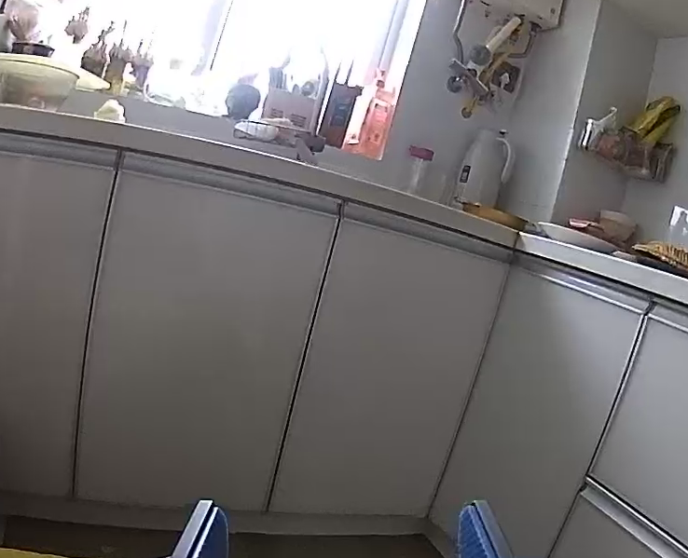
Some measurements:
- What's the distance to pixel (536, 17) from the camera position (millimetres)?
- 1579 mm
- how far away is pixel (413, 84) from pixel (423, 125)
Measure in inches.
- 5.0 in
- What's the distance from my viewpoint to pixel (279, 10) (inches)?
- 62.2 in
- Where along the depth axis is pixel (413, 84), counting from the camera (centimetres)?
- 163.3 cm
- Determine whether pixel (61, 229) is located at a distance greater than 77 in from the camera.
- no
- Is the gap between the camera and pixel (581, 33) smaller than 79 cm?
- no
